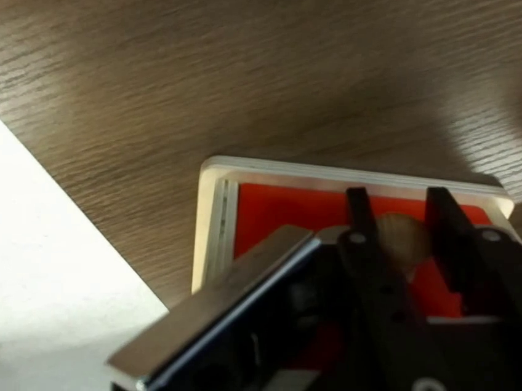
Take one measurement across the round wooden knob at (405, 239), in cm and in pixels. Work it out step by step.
Physical span ≈ 2.0 cm
Edges: (391, 214), (419, 263)
Span in pixels = sqrt((419 - 391)^2 + (263 - 214)^2) = 56 px
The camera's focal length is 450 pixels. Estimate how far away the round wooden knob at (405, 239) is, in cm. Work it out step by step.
Depth = focal length * physical span / span in pixels = 450 * 2.0 / 56 = 16.1 cm
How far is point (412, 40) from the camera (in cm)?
17.4
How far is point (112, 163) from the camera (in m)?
0.20
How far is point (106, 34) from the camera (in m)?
0.17
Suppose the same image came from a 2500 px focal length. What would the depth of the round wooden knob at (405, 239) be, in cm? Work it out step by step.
Depth = focal length * physical span / span in pixels = 2500 * 2.0 / 56 = 89.3 cm
